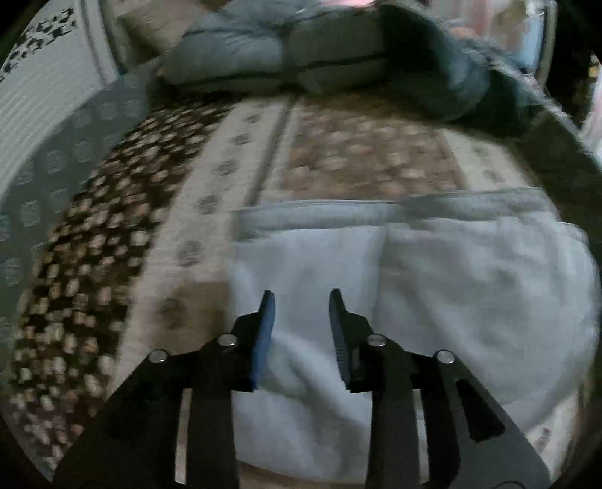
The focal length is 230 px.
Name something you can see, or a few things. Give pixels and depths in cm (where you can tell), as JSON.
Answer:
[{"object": "pale blue-white garment", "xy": [433, 282]}, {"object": "white ribbed panel", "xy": [41, 98]}, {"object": "patterned bedspread", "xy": [339, 151], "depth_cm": 46.1}]

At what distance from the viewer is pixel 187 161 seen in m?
0.481

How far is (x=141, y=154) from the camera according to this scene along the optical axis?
1.723 feet

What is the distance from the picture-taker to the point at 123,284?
320 millimetres

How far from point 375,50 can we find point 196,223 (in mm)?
701

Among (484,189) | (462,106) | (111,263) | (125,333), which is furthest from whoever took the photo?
(462,106)

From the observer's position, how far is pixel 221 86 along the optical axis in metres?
0.648

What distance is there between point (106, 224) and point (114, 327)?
0.258 m

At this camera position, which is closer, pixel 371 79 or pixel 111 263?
pixel 111 263

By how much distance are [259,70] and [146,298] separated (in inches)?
27.95

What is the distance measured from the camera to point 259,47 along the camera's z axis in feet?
1.842

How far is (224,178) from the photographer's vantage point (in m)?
0.439

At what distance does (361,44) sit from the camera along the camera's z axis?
0.507 m

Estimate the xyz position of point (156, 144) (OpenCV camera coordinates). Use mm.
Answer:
(-418, -279, 543)

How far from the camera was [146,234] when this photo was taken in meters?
0.376

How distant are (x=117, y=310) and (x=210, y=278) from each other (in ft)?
0.634

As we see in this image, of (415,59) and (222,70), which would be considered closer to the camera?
(415,59)

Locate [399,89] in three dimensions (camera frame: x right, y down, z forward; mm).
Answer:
(302, -462, 558)
